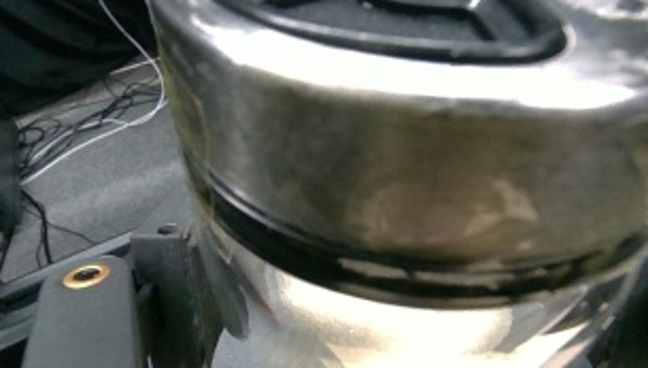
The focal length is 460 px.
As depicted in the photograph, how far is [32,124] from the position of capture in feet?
6.51

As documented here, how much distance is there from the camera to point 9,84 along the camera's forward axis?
6.063ft

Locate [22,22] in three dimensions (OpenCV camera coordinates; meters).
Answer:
(-1.113, -0.598, 1.721)

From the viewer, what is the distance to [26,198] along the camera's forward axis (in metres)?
1.65

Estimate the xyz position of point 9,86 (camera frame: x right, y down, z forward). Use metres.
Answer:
(-1.239, -0.388, 1.854)

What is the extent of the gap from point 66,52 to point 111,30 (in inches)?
7.79

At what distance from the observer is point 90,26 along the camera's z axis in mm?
1859

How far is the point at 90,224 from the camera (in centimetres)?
153.4

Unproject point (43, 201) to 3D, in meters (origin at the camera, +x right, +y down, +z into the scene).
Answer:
(-0.965, 0.057, 1.635)

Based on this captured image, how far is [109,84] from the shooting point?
2045mm

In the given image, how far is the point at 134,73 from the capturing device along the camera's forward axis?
6.778ft

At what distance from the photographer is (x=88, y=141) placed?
1854 millimetres

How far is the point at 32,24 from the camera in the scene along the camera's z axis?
1.74m
